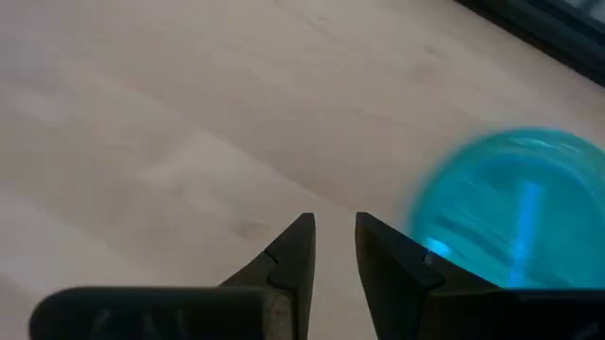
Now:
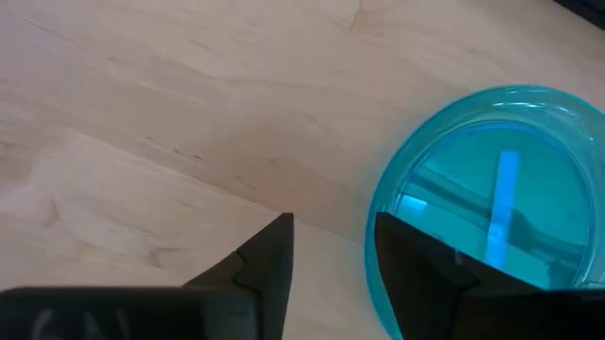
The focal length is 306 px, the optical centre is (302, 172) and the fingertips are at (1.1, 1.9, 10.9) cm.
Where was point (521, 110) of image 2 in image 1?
[538, 149]
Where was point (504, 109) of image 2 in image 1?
[523, 146]
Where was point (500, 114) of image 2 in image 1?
[520, 150]
